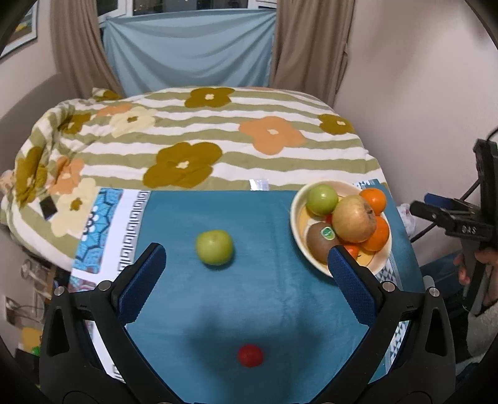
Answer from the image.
Prompt: Considering the gripper fingers open to 3 centimeters, is the green apple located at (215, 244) too wide to fit between them?
Response: yes

Prompt: Vertically in the frame, which direction is the blue cloth located at (154, 52) from the green apple: down or up?
Response: up

Prompt: Which way, closer to the camera or farther from it, must the blue cloth located at (154, 52) be carried to arrive at the green apple?
Response: closer

